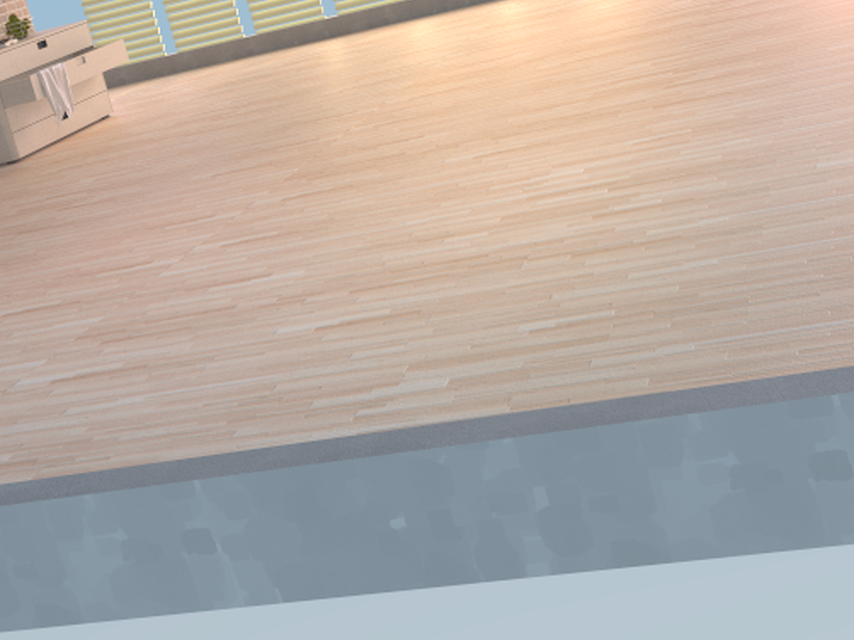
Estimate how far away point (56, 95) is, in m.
8.377
